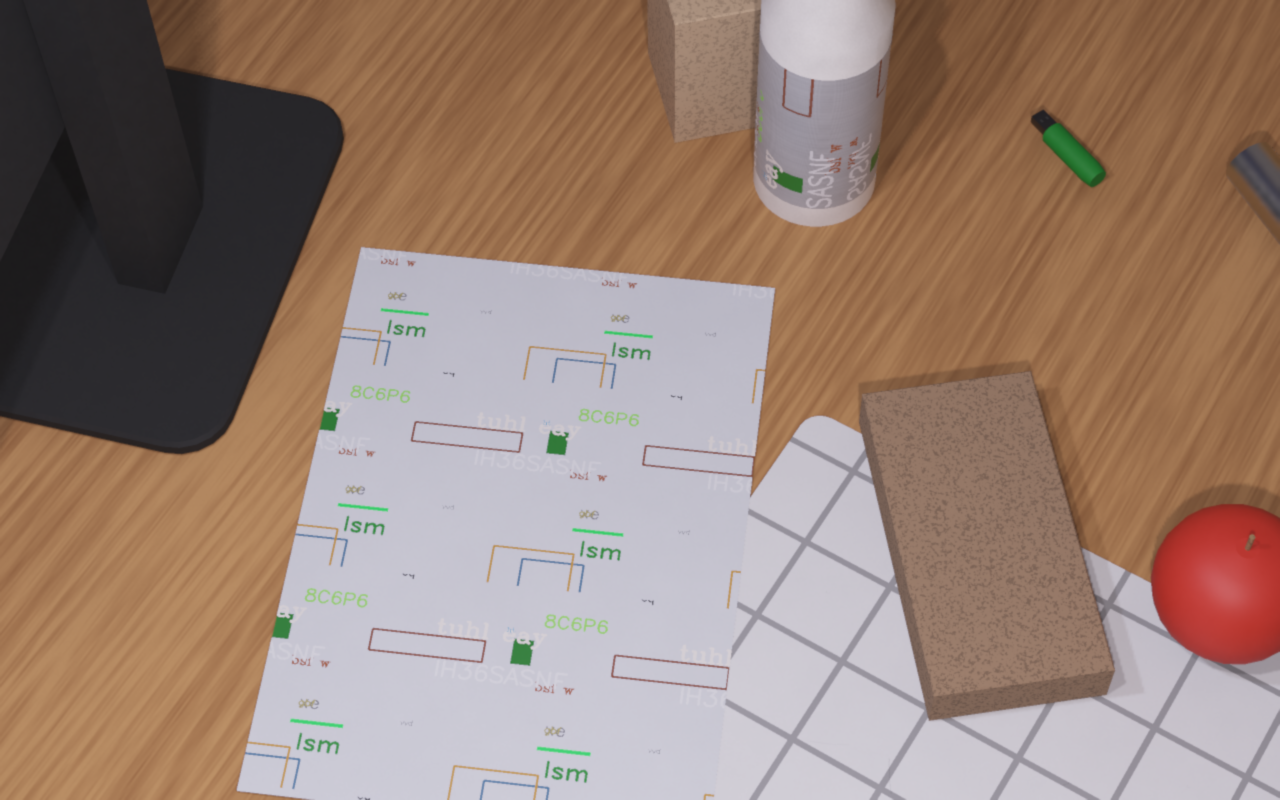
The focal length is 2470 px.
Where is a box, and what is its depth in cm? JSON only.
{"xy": [983, 547], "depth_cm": 112.3}
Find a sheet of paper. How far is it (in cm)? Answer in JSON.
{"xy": [517, 539], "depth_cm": 115.9}
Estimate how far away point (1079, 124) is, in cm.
128.8
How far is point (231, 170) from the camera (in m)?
1.266
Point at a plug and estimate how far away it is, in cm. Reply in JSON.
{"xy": [1068, 149], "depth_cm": 126.5}
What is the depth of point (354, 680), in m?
1.121
